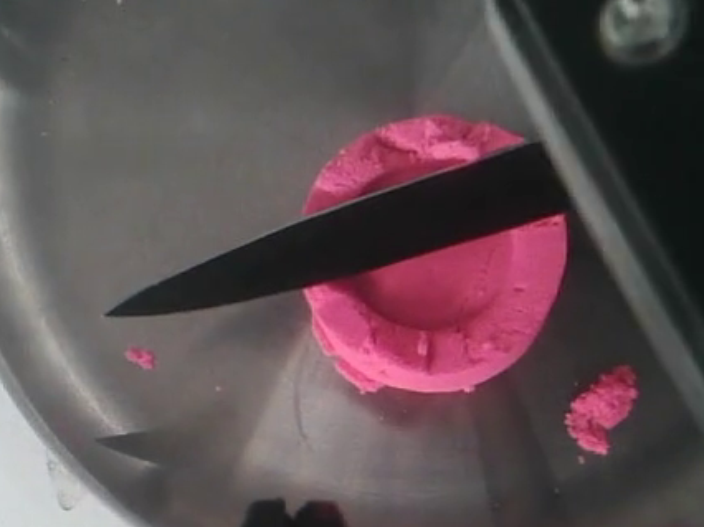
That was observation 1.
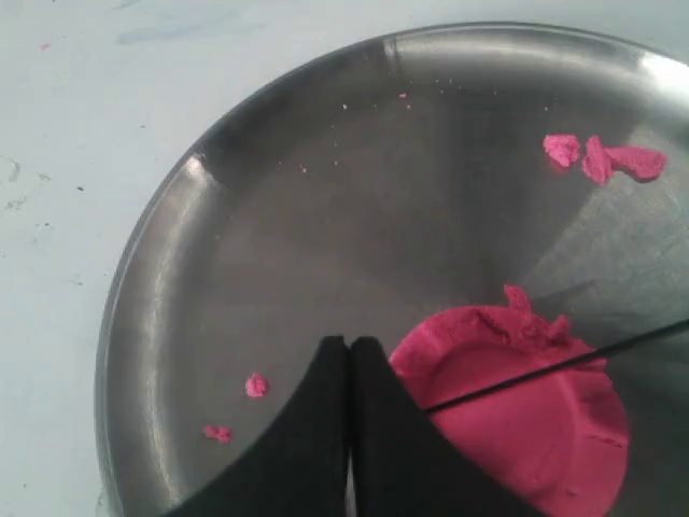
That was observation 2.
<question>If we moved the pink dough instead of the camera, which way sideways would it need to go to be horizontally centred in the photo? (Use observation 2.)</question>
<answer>Left</answer>
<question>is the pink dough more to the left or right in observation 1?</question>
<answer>Right</answer>
